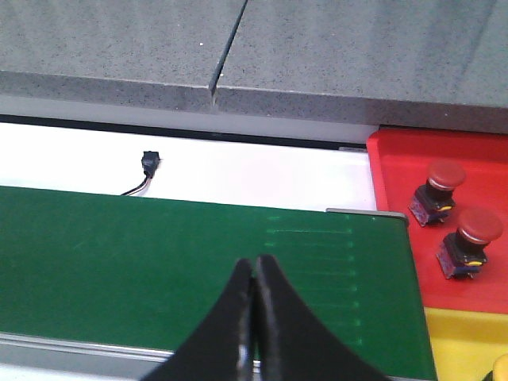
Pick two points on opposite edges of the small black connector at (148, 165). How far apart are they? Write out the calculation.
Actual span ≈ 3.3 cm
Opposite edges: (146, 175), (153, 151)
Span in pixels = √((153 − 146)² + (175 − 151)²) = 25 px
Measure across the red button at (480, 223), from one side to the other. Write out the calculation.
Actual span ≈ 3.4 cm
Opposite edges: (480, 208), (480, 243)
Span in pixels = 243 − 208 = 35 px
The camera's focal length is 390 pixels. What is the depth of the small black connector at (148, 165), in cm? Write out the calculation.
Depth = focal length × actual span ÷ span in pixels = 390 × 3.3 ÷ 25 = 51.5 cm
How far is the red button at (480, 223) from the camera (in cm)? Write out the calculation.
Depth = focal length × actual span ÷ span in pixels = 390 × 3.4 ÷ 35 = 37.9 cm
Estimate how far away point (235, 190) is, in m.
0.500
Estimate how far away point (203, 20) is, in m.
0.622
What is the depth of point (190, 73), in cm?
51.2
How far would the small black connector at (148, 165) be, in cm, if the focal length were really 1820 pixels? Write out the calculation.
Depth = focal length × actual span ÷ span in pixels = 1820 × 3.3 ÷ 25 = 240.2 cm
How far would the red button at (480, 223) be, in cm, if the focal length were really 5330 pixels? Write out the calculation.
Depth = focal length × actual span ÷ span in pixels = 5330 × 3.4 ÷ 35 = 517.8 cm
